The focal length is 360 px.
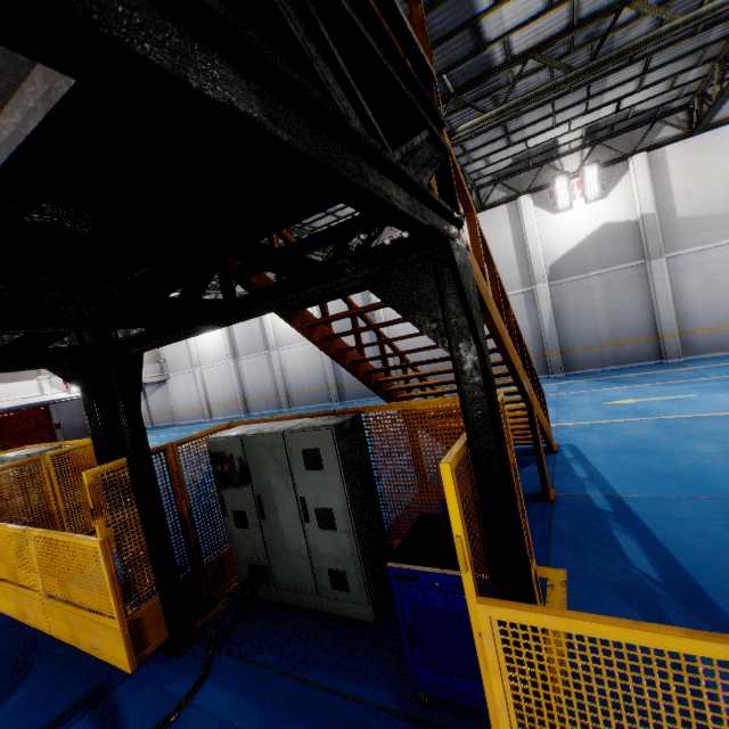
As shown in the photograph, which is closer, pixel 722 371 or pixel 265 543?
pixel 265 543

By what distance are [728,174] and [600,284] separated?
504 centimetres

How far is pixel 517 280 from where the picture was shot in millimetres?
16453

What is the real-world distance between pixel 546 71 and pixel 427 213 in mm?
11606

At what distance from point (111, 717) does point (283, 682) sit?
1.68 metres

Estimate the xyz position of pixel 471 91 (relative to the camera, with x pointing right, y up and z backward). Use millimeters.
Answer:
(2894, 7414, -9906)

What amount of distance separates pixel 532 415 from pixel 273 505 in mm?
4054

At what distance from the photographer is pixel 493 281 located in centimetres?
460

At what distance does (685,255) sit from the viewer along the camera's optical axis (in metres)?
13.6

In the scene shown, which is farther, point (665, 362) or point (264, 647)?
point (665, 362)

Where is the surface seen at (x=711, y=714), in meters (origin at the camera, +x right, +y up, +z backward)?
(2.38, -2.40, -2.50)

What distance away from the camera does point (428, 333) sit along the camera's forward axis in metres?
2.33

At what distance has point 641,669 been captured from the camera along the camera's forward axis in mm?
1621

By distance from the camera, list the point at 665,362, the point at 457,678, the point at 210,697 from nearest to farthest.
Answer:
the point at 457,678 < the point at 210,697 < the point at 665,362

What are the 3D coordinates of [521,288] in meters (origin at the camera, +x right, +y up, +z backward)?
(7.06, 3.42, -16.44)

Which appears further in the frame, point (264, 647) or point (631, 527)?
point (631, 527)

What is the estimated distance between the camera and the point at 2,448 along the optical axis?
29.5 m

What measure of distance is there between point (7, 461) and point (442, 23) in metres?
13.6

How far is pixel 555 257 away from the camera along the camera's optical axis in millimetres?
15648

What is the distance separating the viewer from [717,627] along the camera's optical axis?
3.11 metres

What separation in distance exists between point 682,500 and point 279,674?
5535 millimetres

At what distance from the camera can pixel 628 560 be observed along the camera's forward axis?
4102mm

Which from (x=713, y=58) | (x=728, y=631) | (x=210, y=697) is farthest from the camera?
(x=713, y=58)
